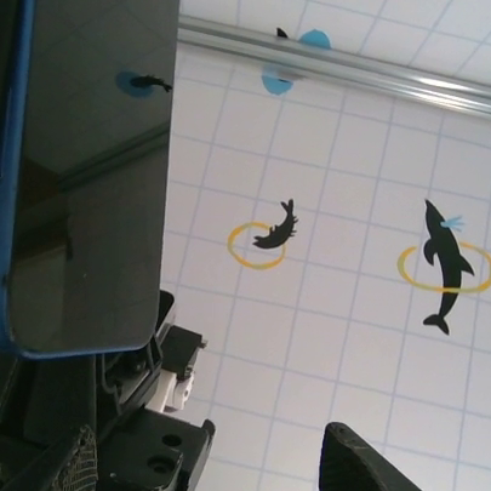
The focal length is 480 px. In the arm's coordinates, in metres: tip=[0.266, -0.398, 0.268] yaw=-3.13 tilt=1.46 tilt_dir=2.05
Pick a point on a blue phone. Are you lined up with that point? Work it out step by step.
Blue phone: pixel (74, 161)
Going straight down, the gripper lands: left of the image
Offset right in the image ≈ 0.052 m
Offset up in the image ≈ -0.012 m
Image right, in the arm's axes = (cos(yaw), sin(yaw)) = (cos(-3.13), sin(-3.13)) = (-1.000, -0.012)
Image up, in the arm's axes = (-sin(yaw), cos(yaw)) = (0.012, -1.000)
Move = offset right * image right + offset up * image up = 0.052 * (-1.000, -0.012) + (-0.012) * (0.012, -1.000) = (-0.052, 0.011) m
New position = tip + move = (0.266, -0.398) + (-0.052, 0.011) = (0.214, -0.387) m
Length of the move = sqrt((-0.052)^2 + 0.011^2) = 0.053 m
Lined up (within 0.02 m)? 0.053 >= 0.02, so no
